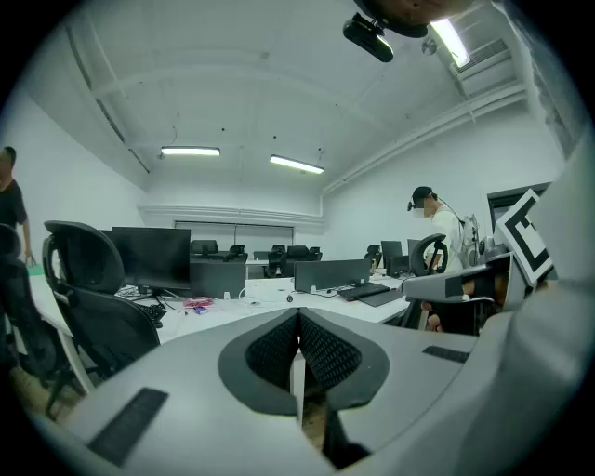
**Which is farther away in this picture, the surface at column 314, row 178 or the surface at column 398, row 152?**
the surface at column 314, row 178

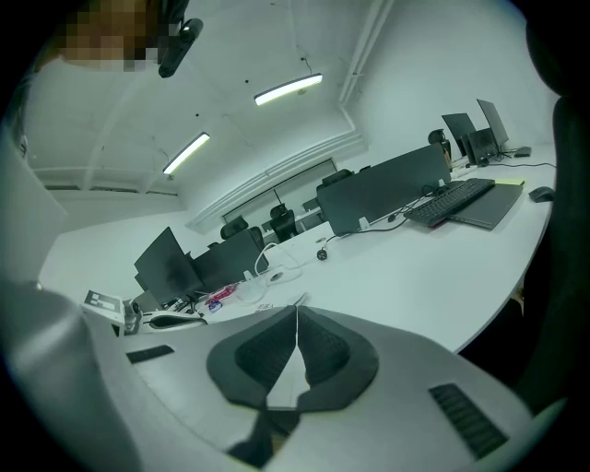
**Which is farther away in this picture, the surface at column 305, row 164 or the surface at column 314, row 275?**
the surface at column 305, row 164

